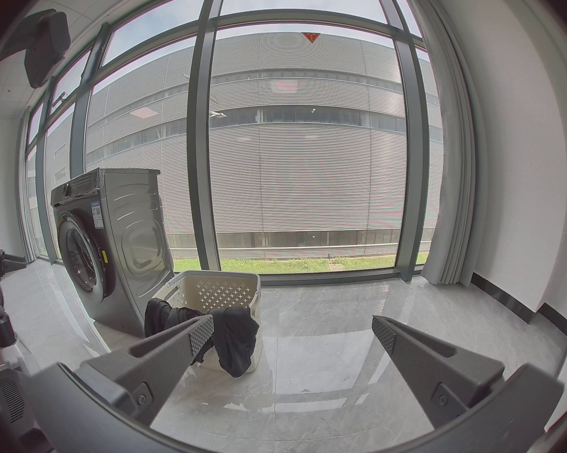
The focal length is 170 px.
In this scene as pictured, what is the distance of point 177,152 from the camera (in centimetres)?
102.9

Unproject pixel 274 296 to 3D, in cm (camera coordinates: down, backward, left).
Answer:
(46.5, -107.2, 6.3)

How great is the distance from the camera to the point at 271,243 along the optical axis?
1.20 meters

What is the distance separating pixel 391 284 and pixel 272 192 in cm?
110.4

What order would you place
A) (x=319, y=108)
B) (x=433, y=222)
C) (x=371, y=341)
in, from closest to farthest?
(x=371, y=341), (x=319, y=108), (x=433, y=222)

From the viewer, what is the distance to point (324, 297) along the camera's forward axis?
3.390ft

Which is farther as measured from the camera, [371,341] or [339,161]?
[339,161]

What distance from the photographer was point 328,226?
117.2 centimetres

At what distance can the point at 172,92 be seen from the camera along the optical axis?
2.987 feet

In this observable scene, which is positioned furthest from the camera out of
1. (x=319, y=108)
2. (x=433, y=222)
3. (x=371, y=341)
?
(x=433, y=222)

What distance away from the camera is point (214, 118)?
0.98 meters

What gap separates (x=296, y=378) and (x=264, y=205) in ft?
3.19

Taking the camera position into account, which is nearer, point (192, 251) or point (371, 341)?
point (371, 341)

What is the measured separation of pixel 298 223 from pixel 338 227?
291mm

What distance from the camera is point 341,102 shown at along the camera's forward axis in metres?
0.95

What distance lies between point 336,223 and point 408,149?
0.79m

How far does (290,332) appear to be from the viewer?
2.496 feet

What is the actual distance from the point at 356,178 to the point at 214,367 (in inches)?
51.41

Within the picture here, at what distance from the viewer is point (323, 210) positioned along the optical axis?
114.2cm

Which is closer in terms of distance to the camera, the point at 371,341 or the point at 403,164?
the point at 371,341

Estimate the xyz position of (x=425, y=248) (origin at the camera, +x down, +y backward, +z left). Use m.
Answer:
(0.176, -1.160, -1.193)

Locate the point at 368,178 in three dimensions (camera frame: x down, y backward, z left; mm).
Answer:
(-339, -1084, -589)

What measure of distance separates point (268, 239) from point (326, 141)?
30.41 inches
